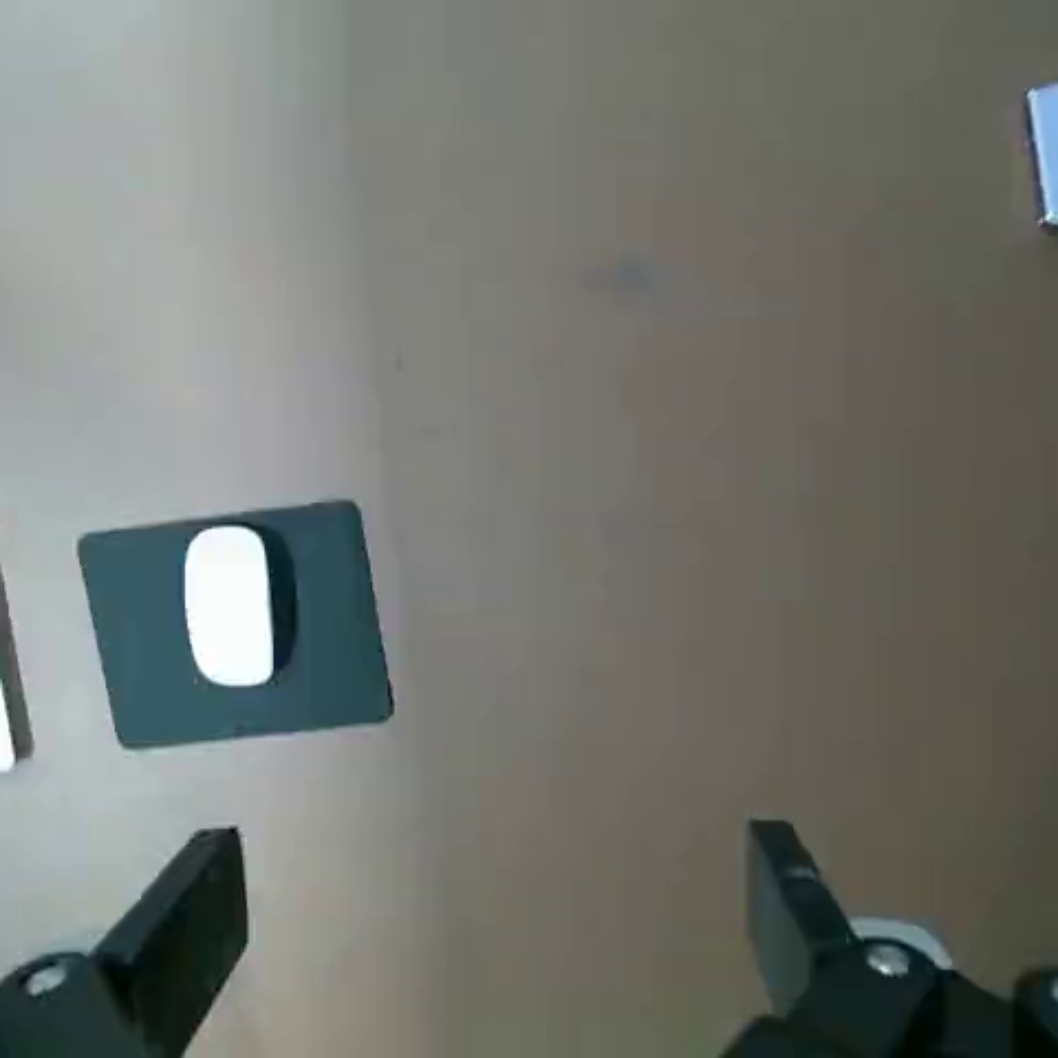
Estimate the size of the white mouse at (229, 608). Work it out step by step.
Actual size ≈ 11.3 cm
Edge pixels: (229, 527), (229, 686)
Apparent size = 686 - 527 = 159 px
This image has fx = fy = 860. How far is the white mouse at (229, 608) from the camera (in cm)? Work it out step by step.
Distance from the camera = focal length · actual size / apparent size = 860 · 11.3 / 159 = 61.1 cm
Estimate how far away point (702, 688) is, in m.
0.604
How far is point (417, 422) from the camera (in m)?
0.585
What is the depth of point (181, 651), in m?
0.616
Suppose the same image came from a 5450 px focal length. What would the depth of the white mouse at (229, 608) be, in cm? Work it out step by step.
Distance from the camera = focal length · actual size / apparent size = 5450 · 11.3 / 159 = 387.3 cm
